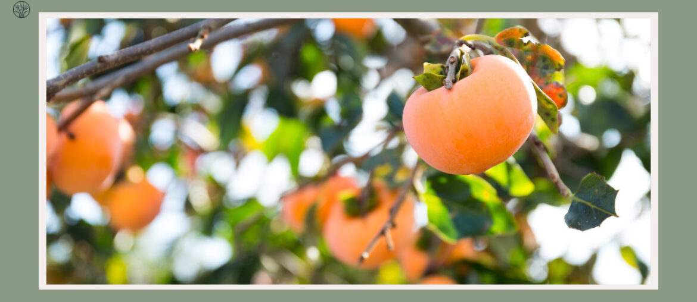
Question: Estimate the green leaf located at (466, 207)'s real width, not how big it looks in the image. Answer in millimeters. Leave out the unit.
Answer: 49

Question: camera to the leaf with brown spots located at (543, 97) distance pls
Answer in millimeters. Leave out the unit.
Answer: 499

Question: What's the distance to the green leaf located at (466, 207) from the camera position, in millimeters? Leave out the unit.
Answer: 646

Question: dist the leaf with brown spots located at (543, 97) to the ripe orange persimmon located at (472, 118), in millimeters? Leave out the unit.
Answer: 56

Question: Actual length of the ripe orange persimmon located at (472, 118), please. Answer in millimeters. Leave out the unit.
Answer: 69

